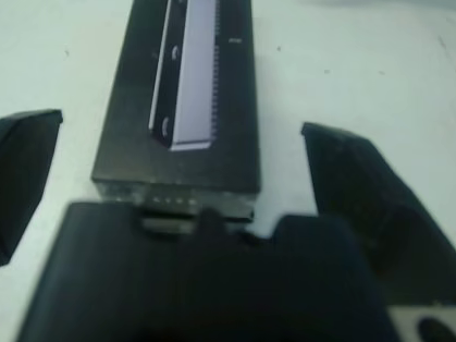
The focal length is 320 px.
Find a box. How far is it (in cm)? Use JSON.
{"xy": [176, 154], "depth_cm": 10.7}
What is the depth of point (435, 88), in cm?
19.8
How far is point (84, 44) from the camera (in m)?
0.189
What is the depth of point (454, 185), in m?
0.168
